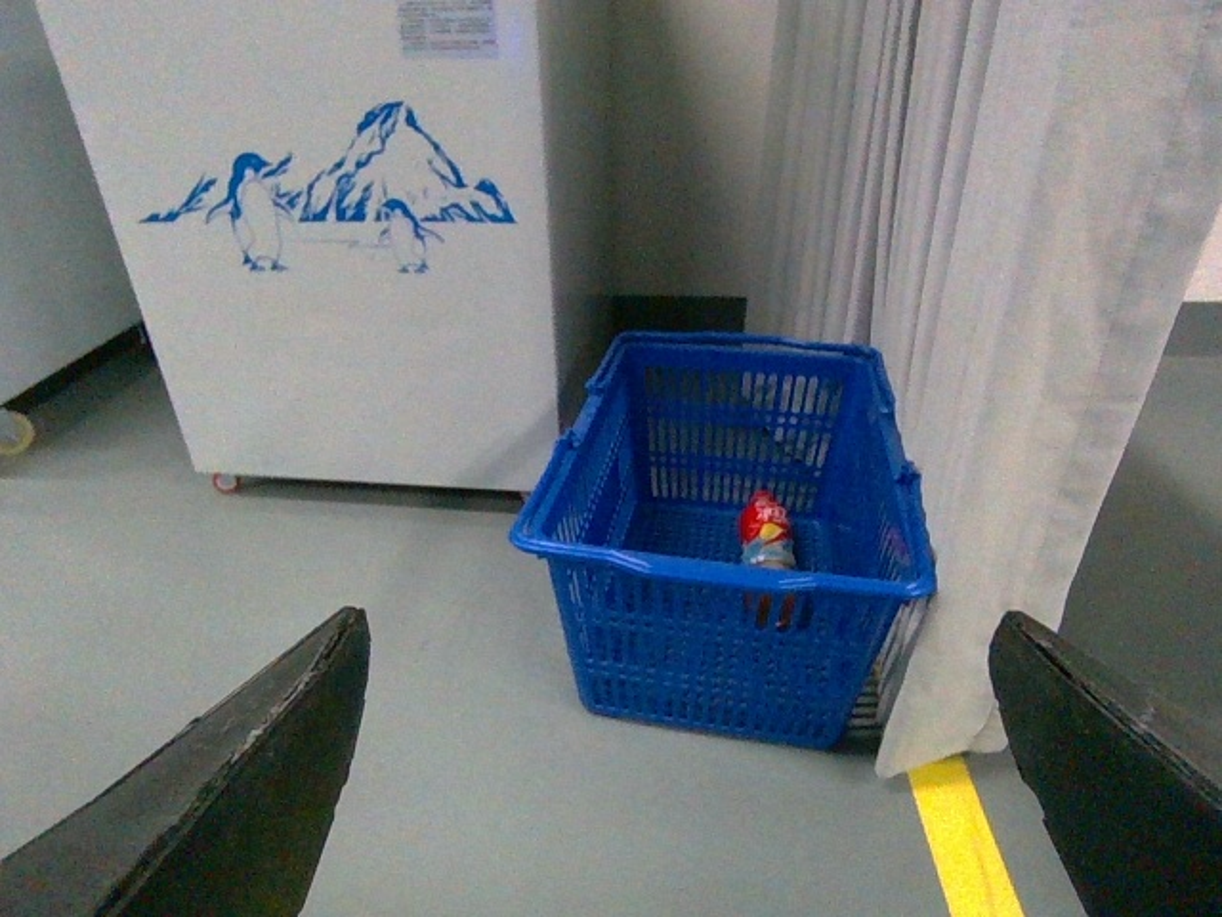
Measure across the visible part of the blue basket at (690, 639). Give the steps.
Physical size ≈ 31.9 cm
Opposite edges: (519, 515), (930, 556)
Apparent size = √((930 − 519)² + (556 − 515)²) = 413 px
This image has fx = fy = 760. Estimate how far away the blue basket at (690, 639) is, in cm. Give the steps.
Distance = focal length × physical size / apparent size = 760 × 31.9 / 413 = 58.7 cm
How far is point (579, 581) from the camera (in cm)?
62.7
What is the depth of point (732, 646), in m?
0.637
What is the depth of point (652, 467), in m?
0.953
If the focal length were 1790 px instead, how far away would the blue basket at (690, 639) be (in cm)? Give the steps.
Distance = focal length × physical size / apparent size = 1790 × 31.9 / 413 = 138.3 cm
